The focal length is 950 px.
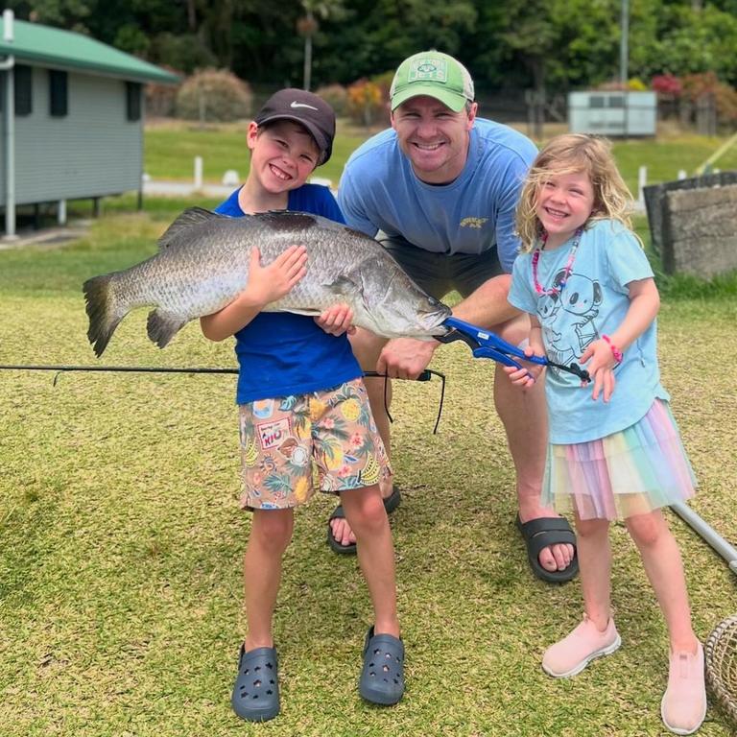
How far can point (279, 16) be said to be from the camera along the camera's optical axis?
5184 cm

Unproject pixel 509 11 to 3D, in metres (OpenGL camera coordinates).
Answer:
(7.61, 19.36, -51.66)

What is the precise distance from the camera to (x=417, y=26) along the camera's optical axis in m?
51.1

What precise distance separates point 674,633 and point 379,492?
84 centimetres

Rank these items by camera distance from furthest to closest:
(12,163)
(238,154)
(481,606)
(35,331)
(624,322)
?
(238,154), (12,163), (35,331), (481,606), (624,322)

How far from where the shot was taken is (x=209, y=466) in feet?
12.3

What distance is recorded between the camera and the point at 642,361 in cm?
241

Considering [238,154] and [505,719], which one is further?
[238,154]

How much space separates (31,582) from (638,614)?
74.4 inches

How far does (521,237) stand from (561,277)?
229 mm

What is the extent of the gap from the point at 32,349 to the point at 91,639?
2840 millimetres

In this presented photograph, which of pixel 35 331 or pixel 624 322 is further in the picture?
pixel 35 331

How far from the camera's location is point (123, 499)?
3502 millimetres

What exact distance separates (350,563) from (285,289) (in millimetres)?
1216

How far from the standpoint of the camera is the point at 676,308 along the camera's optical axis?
706 cm

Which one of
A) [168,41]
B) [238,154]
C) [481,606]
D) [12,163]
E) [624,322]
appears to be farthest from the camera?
[168,41]

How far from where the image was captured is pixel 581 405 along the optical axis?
2.41m

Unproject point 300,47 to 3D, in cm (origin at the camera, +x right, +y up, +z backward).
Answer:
(-373, 1772, -5266)

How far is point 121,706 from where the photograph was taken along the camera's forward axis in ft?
8.11

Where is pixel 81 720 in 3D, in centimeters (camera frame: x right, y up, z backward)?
(-73, -90, -243)

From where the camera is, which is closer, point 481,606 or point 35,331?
point 481,606

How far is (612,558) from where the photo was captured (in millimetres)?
3174

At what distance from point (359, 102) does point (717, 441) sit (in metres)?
38.7
